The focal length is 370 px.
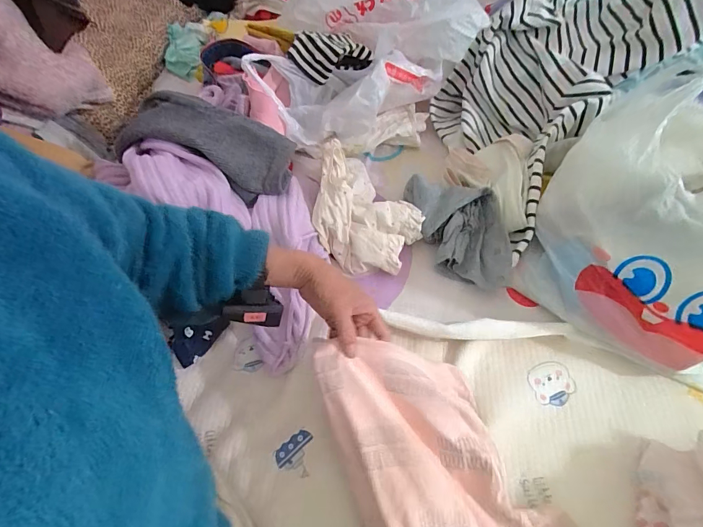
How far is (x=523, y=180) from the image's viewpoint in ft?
1.84

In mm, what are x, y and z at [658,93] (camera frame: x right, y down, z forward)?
(359, -200, 425)

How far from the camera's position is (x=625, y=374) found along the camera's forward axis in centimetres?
47.1

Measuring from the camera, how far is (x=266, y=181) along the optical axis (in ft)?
1.85

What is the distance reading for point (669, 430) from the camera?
436mm

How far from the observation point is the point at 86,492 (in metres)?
0.17

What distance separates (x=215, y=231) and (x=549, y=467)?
460 mm

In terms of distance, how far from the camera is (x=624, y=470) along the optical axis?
0.41m

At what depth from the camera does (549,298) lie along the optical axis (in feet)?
1.72

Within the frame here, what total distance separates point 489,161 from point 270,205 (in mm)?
357

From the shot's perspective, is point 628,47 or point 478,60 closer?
point 628,47

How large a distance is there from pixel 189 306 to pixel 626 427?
0.53 m

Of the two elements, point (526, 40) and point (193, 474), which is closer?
point (193, 474)

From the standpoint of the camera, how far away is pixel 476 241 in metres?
0.57

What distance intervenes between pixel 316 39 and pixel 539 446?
0.68 m

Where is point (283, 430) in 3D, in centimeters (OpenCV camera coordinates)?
(-8.6, 21.2, 48.0)

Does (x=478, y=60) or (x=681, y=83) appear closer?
(x=681, y=83)

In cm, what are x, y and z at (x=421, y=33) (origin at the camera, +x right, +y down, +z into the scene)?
(12.2, -40.1, 63.6)

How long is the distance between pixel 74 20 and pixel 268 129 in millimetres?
386

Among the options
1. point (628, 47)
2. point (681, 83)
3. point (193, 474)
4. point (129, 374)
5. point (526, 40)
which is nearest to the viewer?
point (129, 374)

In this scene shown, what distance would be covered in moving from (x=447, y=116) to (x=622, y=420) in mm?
598

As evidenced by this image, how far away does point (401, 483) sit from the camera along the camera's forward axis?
379 mm

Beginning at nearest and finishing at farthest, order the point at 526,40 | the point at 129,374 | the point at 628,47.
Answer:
the point at 129,374 < the point at 628,47 < the point at 526,40
